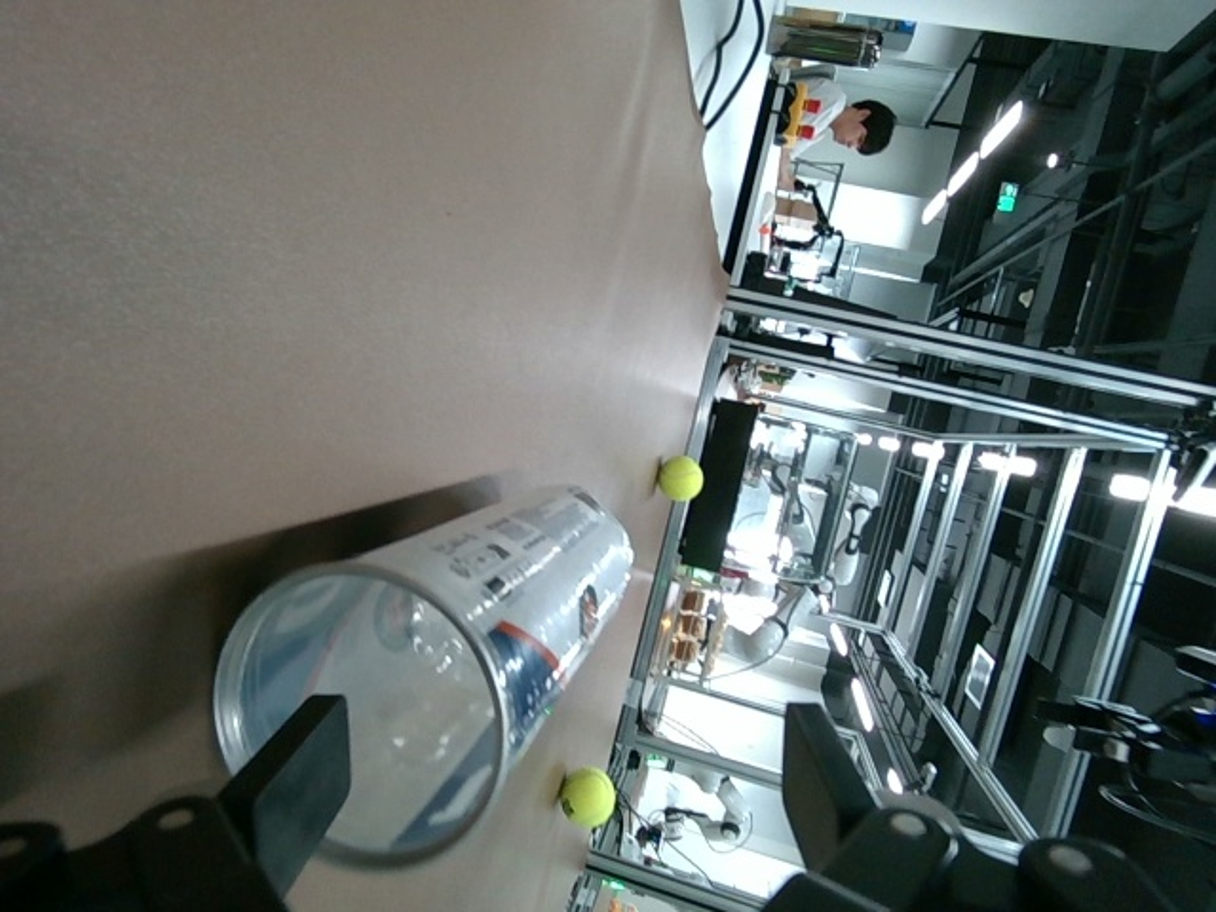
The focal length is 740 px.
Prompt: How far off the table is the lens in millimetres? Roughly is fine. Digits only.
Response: 111

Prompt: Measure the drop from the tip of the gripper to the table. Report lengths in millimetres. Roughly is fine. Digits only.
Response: 89

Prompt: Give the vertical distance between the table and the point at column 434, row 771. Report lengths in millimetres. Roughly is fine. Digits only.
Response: 50

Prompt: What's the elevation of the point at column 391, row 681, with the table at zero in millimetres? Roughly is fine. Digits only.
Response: 27

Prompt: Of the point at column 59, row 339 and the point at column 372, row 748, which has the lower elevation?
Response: point at column 59, row 339

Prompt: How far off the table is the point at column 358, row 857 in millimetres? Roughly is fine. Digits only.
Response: 43

